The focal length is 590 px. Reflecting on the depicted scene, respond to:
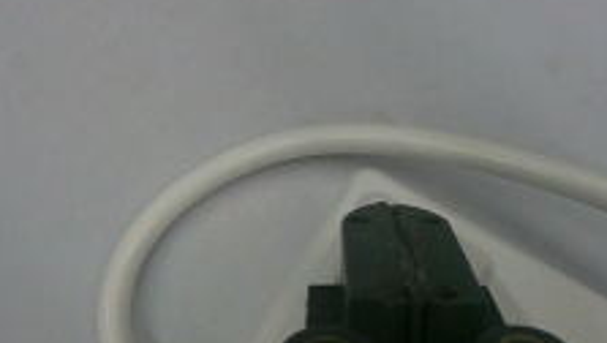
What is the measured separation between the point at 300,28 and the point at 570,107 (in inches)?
2.80

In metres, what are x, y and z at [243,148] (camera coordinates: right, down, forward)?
(-0.014, -0.005, 0.141)

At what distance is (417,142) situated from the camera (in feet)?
0.434

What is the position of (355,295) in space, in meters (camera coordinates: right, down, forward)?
(0.007, 0.017, 0.078)

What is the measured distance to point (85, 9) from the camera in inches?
6.37

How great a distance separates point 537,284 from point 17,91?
132 millimetres

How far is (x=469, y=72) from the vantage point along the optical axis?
150mm

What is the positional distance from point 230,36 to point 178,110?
0.024 metres

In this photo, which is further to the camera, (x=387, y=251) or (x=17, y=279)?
(x=17, y=279)

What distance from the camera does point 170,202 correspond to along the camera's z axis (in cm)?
14.0

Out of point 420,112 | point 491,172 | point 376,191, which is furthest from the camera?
point 420,112

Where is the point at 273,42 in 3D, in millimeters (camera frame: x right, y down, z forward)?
(-7, -33, 156)

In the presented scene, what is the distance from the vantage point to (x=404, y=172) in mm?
143

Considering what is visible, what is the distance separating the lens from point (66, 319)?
0.445 feet

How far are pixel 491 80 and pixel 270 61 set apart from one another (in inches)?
2.21

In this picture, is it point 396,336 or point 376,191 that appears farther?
point 376,191

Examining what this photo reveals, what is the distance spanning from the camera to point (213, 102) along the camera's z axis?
151 mm

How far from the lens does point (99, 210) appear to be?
14.3cm

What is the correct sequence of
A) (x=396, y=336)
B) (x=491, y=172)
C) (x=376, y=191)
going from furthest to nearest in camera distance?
(x=491, y=172), (x=376, y=191), (x=396, y=336)

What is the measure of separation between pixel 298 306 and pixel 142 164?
2.80 inches

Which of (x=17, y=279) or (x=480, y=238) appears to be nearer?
(x=480, y=238)

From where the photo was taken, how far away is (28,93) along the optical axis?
155 millimetres

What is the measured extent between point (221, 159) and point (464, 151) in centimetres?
5.6
